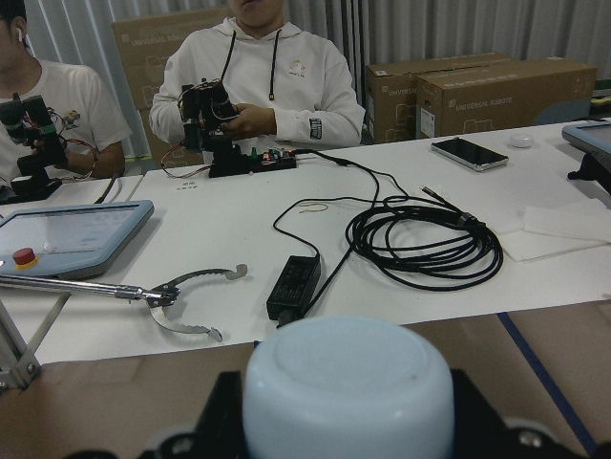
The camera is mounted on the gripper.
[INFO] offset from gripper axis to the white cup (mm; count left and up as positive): [-2, +18]
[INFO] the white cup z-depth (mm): 123
